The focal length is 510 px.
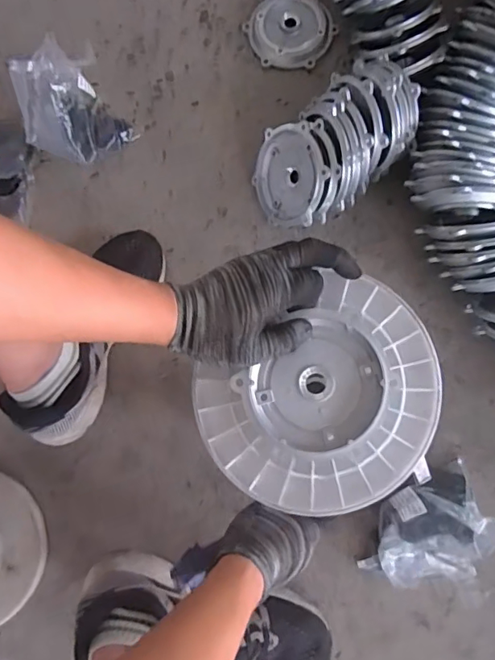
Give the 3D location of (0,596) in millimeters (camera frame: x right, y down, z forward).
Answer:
(-304, 330, 671)

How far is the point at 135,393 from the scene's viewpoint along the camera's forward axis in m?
0.703

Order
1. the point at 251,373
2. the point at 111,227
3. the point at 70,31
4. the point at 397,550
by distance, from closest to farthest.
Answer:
the point at 251,373 → the point at 397,550 → the point at 111,227 → the point at 70,31

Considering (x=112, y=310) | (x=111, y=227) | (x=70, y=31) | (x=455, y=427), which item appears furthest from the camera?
(x=70, y=31)

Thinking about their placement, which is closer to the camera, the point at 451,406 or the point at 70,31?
the point at 451,406

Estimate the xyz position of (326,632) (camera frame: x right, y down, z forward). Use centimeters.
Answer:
(9.4, 35.4, 59.7)

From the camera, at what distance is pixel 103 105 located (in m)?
0.758

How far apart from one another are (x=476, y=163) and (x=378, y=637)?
586mm

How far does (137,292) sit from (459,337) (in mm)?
468

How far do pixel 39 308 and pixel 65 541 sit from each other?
1.521ft

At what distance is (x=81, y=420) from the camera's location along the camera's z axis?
655 millimetres

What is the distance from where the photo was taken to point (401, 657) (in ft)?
2.019

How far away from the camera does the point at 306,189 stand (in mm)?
669

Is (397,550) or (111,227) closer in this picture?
(397,550)

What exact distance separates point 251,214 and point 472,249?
0.306 m

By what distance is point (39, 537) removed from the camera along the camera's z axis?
70.1 centimetres

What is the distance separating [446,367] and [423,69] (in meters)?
0.398

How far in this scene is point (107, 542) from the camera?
2.178ft

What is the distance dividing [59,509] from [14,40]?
740 millimetres

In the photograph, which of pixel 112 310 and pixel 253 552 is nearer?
pixel 112 310

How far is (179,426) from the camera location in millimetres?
694

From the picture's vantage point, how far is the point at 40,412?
60.8 centimetres

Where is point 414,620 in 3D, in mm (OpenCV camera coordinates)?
(208, 360, 620)
